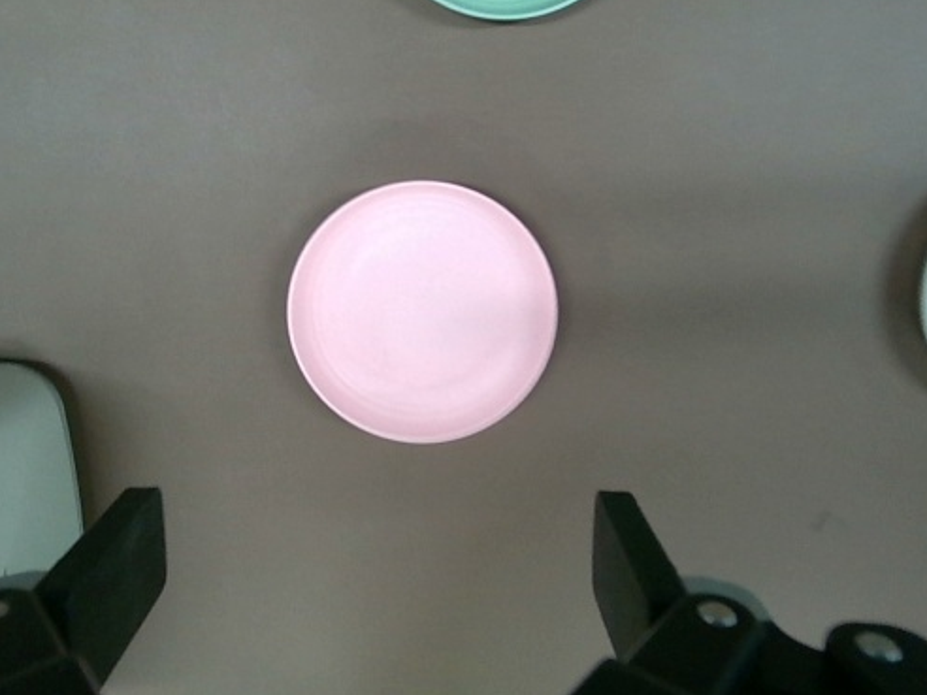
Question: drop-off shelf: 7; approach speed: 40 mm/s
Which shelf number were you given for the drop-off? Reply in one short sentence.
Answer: The drop-off shelf is number 7.

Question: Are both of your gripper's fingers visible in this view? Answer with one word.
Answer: Yes

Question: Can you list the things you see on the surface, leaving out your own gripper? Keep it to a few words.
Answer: Pink plate, green round edge, pale rounded-corner item, pale edge at right

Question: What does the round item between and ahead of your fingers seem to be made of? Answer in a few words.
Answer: Plastic, by the look of it

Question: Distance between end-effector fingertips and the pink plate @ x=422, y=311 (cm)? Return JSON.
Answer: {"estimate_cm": 39.5}

